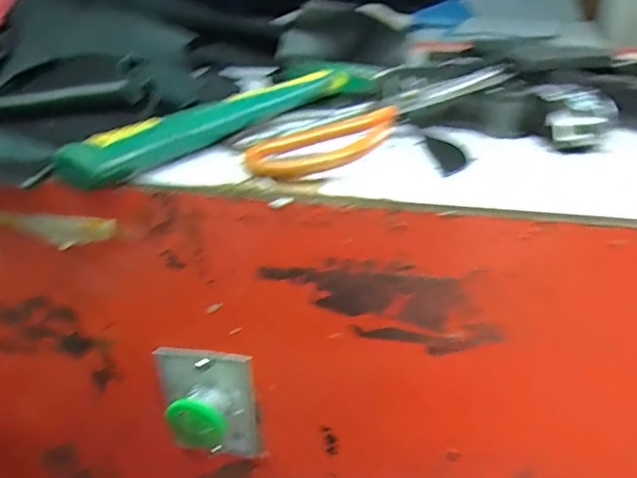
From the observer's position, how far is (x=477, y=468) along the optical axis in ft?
1.050

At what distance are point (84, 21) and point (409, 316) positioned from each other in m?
0.441

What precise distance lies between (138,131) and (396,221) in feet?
0.485

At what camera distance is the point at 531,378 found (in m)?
0.277

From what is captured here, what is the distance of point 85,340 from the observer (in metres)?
0.328

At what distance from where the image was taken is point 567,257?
0.241 m

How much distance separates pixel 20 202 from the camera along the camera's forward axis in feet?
0.913

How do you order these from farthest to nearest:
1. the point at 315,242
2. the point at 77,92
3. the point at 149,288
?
the point at 77,92 → the point at 149,288 → the point at 315,242

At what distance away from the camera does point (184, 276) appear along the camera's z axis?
11.46 inches

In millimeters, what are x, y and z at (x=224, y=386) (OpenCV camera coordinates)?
(-61, 95, 326)

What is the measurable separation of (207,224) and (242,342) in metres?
0.079

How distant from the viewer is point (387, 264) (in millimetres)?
262

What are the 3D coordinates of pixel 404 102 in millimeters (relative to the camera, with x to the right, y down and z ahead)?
(55, -88, 326)

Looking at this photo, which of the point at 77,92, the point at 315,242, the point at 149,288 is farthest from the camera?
the point at 77,92

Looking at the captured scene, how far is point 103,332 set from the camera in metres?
0.321

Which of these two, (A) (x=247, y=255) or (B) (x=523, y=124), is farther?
(B) (x=523, y=124)

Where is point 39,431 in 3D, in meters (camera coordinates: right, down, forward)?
(-0.250, 0.172, 0.455)

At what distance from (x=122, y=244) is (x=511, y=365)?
0.741 ft

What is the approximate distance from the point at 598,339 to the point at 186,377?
239mm

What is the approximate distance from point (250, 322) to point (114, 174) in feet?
0.364

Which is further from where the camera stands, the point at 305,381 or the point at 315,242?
the point at 305,381

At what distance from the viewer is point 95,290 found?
307 mm

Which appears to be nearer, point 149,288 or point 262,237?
point 262,237
